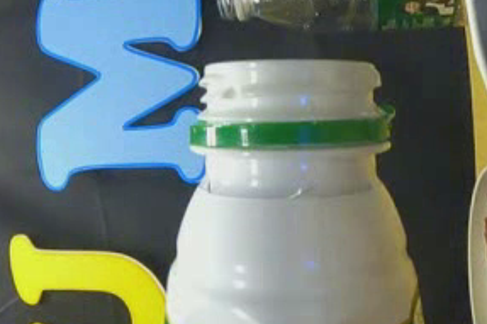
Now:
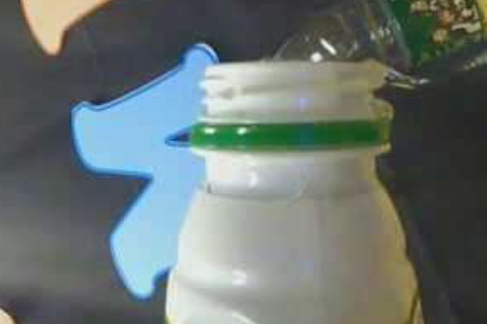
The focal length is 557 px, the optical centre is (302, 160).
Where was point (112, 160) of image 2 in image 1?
[68, 49]
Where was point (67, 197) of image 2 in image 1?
[12, 73]
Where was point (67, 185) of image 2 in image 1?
[15, 62]
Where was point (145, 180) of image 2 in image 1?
[91, 76]
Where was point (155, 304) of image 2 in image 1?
[56, 201]
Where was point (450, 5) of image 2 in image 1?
out of view
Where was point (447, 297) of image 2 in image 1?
hidden
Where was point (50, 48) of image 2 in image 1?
out of view
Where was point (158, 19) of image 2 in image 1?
out of view
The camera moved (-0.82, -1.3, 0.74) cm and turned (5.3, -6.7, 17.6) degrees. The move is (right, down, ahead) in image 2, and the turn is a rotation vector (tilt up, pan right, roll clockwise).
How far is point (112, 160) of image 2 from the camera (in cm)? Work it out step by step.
In image 1: (68, 49)
Lens distortion: too large to triangulate
Estimated depth ≈ 85.8 cm
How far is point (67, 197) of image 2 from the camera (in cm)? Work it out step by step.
In image 1: (12, 73)
Lens distortion: too large to triangulate
Estimated depth ≈ 88.5 cm
